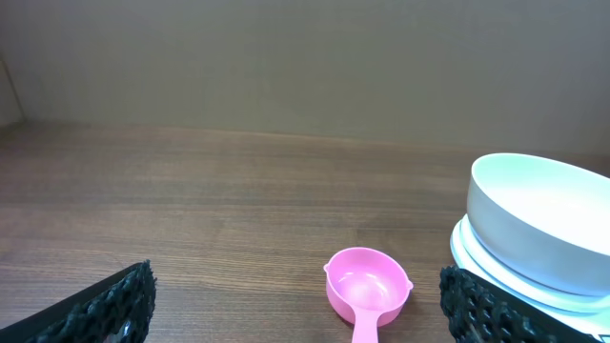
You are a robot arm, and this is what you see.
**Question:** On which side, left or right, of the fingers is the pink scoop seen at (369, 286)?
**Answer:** right

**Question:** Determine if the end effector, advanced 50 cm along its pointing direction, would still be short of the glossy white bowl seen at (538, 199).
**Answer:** no

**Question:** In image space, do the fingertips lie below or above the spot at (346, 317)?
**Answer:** above

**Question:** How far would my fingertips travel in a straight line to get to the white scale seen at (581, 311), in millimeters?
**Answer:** 304 mm

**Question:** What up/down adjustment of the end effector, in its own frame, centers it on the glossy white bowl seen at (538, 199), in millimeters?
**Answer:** down: 114 mm

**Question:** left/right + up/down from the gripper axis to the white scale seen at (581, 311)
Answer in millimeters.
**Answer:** right: 238 mm and down: 151 mm

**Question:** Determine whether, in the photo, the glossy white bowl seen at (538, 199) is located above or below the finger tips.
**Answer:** above

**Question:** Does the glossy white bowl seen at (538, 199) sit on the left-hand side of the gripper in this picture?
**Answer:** no

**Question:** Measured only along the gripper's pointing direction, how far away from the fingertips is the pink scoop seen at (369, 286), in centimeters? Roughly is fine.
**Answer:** 15 cm

